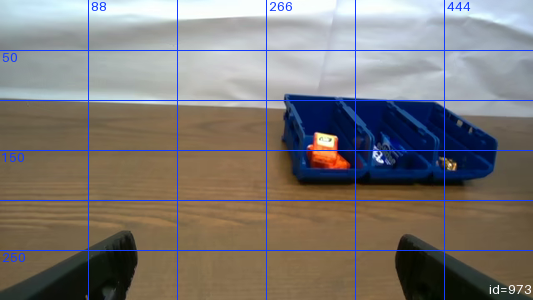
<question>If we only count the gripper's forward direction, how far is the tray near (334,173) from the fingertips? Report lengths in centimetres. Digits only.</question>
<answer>25.9</answer>
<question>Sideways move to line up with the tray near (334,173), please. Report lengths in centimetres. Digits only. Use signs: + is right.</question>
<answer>+8.6</answer>
